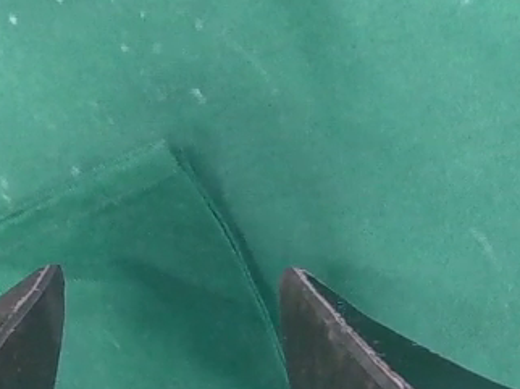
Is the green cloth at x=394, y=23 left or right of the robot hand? In this image, the green cloth at x=394, y=23 sits on the gripper's right.
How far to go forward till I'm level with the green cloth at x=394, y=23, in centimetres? In the pointing direction, the distance still to close between the jaws and the green cloth at x=394, y=23 is 5.2 centimetres.
